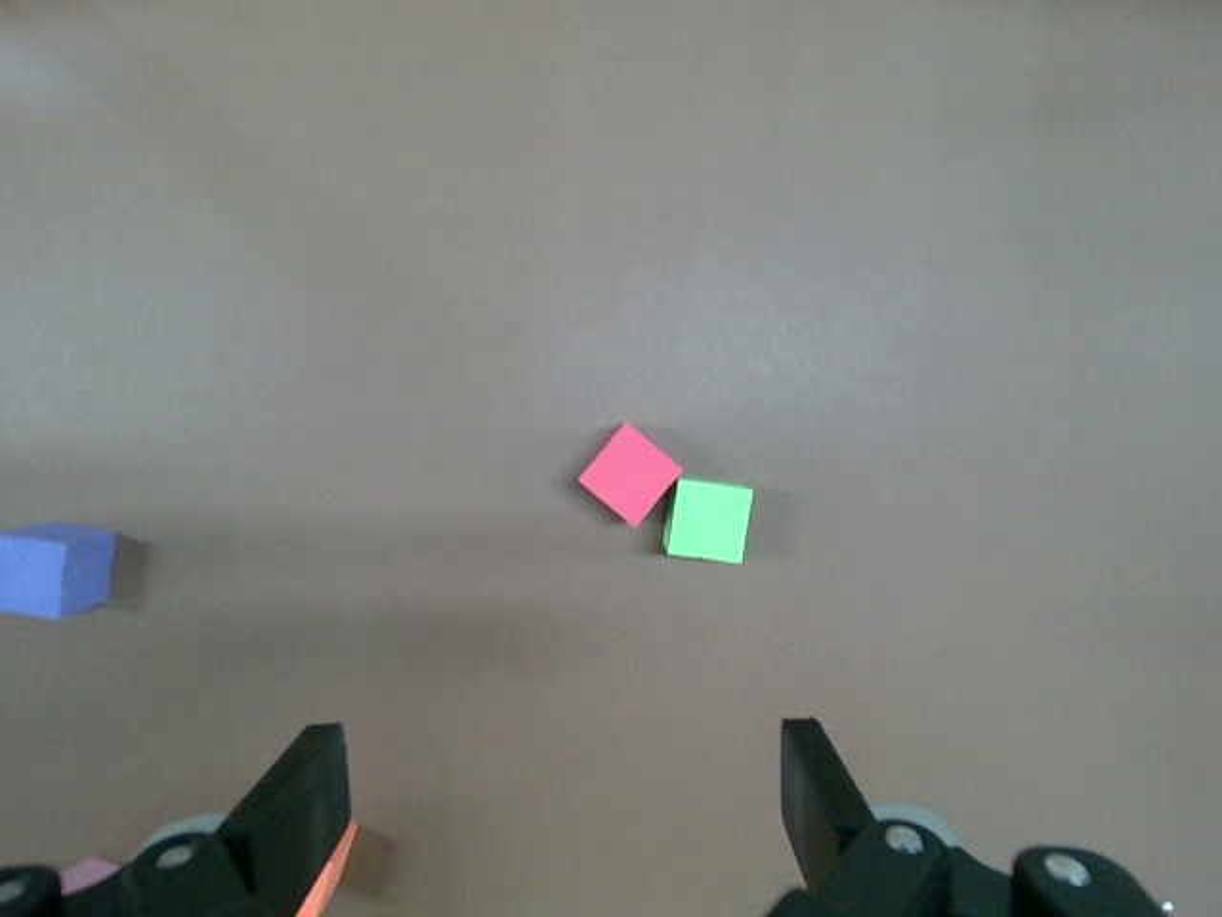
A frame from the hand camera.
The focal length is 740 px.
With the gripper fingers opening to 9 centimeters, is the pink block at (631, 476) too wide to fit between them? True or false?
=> false
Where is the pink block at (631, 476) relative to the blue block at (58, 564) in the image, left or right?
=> right
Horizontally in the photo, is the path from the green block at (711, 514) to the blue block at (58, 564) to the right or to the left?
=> left
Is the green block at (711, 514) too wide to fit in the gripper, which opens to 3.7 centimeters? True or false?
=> true
